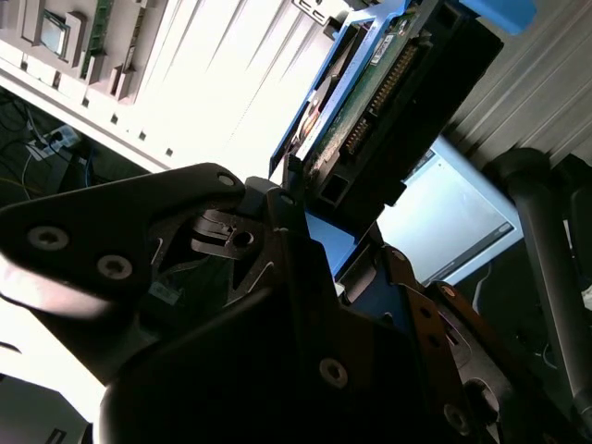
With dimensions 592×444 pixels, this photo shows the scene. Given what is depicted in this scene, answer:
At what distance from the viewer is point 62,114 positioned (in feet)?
1.551

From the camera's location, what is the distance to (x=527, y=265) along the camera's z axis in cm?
147.1

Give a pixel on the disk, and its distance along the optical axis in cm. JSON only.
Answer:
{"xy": [388, 102], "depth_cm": 12.5}

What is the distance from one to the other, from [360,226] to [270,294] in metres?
0.065

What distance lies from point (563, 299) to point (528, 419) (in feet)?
1.239

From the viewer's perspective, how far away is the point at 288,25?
15.64 inches

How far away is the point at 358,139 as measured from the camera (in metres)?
0.131

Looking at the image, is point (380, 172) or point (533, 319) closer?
point (380, 172)

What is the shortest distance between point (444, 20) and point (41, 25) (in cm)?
47.2

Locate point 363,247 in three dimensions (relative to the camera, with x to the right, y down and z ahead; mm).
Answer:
(27, 11, 146)

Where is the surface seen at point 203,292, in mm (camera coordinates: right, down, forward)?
(-432, 340, 1720)

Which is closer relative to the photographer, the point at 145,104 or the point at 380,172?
the point at 380,172

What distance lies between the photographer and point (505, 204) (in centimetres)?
45.0

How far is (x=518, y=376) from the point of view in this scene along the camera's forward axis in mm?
98

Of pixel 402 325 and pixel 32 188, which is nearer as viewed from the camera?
pixel 402 325

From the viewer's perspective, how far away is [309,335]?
0.074 m

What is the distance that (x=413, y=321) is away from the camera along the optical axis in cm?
9.6

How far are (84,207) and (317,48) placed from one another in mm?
385
